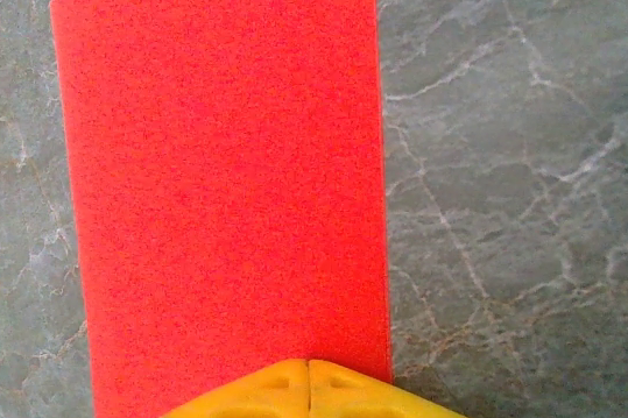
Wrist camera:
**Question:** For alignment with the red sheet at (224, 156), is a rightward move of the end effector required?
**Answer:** No

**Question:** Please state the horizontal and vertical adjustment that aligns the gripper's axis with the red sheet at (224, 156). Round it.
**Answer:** 0.02 m to the left; 0.05 m up

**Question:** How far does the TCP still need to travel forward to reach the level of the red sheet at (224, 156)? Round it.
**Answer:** About 0.01 m

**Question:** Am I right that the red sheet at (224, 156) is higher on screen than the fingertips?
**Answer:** Yes

